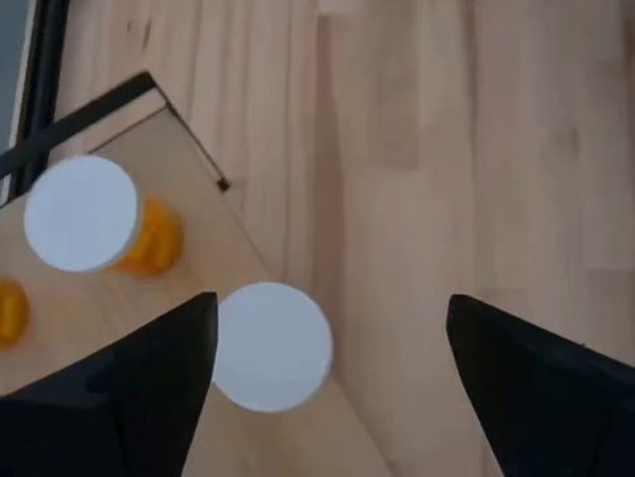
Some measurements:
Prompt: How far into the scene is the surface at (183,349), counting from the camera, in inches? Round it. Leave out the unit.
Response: 3

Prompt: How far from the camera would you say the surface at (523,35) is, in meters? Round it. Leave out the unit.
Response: 0.40

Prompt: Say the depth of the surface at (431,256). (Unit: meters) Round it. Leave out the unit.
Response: 0.37

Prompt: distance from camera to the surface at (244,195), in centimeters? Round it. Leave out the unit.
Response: 38

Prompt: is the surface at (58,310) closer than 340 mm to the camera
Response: Yes.

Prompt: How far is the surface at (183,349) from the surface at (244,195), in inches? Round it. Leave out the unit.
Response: 12

